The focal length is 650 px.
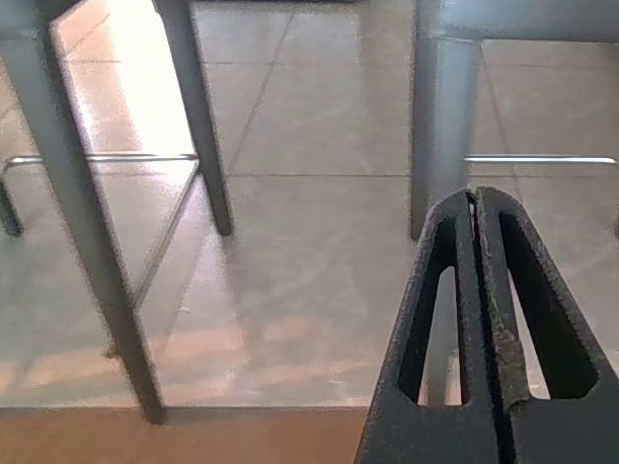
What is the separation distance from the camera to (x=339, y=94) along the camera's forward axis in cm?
176.1

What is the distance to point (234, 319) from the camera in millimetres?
1105

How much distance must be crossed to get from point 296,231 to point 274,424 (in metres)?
0.447

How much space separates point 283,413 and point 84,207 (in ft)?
1.311

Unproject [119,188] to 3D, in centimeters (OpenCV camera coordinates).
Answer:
(-38.7, -9.0, 145.6)

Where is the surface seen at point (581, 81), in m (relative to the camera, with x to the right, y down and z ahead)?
(0.755, -0.421, 1.727)

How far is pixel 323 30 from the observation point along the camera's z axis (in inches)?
84.31

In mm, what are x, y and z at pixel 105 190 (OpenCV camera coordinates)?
(-413, -86, 1453)

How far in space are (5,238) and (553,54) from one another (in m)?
1.517

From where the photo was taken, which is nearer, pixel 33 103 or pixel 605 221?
pixel 33 103

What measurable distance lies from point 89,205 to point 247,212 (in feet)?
2.006

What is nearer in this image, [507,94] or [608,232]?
[608,232]

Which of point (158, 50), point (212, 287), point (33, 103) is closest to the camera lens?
point (33, 103)

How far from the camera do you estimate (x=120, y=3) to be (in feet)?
7.990

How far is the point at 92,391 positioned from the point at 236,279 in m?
0.295

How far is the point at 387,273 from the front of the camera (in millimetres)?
1164

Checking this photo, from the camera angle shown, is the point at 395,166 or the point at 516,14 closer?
the point at 516,14

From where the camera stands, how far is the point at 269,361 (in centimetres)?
102.6

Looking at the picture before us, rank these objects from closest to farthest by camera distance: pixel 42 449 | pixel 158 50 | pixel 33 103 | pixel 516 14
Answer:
pixel 516 14 < pixel 33 103 < pixel 42 449 < pixel 158 50

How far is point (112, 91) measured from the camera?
1.842 m

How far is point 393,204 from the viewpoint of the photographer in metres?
1.332

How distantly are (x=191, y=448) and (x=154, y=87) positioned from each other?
3.877ft

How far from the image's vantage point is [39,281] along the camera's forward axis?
48.46 inches
